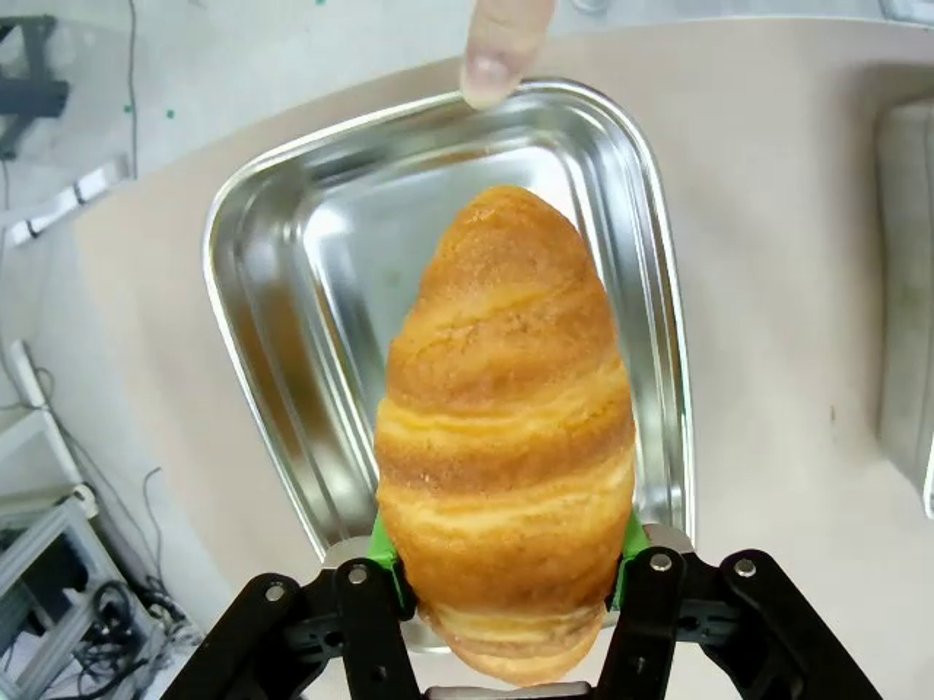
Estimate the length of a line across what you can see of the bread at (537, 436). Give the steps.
Physical size ≈ 5.3 cm
Endpoints: (375, 436), (634, 436)
Size in the image = 634 − 375 = 259 px
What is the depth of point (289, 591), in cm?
10.0
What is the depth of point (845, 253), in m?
0.177
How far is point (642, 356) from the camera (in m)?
0.184
